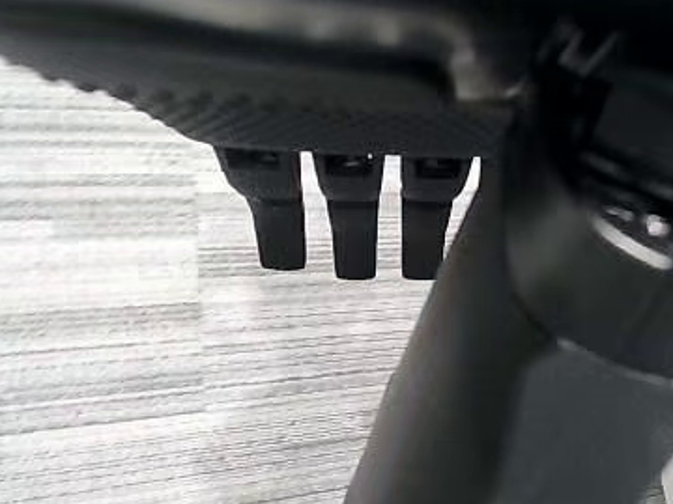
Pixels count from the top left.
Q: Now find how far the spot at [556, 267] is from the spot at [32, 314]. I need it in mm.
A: The spot at [556, 267] lies at a distance from the spot at [32, 314] of about 528 mm.
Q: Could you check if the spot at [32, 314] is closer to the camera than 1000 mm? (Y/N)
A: Y.
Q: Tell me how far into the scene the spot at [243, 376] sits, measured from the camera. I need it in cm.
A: Relative to the camera, the spot at [243, 376] sits at a depth of 50.0 cm.
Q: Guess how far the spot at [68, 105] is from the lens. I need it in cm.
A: The spot at [68, 105] lies at roughly 60.7 cm from the camera.
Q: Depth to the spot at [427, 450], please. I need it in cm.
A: The spot at [427, 450] sits 7.0 cm from the camera.
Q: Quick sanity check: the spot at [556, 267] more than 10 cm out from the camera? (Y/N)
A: N.
